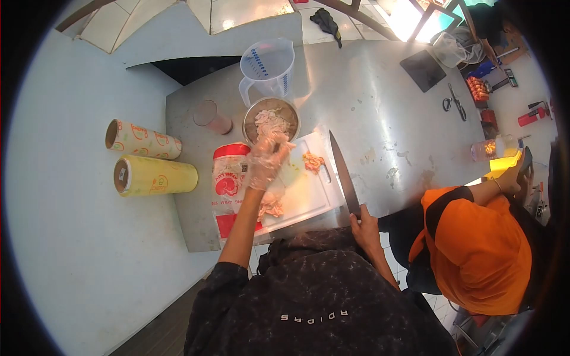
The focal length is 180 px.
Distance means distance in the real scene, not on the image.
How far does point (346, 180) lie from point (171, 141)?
1.983ft

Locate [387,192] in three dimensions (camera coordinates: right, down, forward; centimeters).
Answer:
(34.6, 3.6, 54.2)

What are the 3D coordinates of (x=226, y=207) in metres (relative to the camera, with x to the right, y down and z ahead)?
(-0.181, 0.078, 0.541)

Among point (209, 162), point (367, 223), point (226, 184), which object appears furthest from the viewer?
point (209, 162)

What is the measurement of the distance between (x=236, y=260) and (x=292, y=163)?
340mm

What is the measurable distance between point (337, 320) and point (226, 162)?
0.51 meters

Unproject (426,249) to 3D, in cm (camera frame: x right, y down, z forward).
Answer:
(41.6, 19.9, 38.7)

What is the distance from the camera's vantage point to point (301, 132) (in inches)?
22.91

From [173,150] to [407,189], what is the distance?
2.816 ft

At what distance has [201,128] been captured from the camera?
2.028 feet

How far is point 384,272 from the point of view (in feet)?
1.18

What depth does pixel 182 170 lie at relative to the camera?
20.83 inches

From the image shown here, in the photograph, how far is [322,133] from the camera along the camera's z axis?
0.57m

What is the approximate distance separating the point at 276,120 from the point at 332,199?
310 mm

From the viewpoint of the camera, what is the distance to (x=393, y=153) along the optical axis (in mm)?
541

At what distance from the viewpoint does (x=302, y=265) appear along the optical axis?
1.123ft

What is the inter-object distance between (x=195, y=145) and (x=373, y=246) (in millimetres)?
675

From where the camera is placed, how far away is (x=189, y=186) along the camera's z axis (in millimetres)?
585

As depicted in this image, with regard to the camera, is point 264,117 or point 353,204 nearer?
point 353,204

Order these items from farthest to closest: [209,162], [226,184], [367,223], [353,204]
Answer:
[209,162] > [226,184] > [353,204] > [367,223]

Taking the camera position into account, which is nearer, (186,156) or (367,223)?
(367,223)

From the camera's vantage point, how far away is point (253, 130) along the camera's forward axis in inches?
22.67
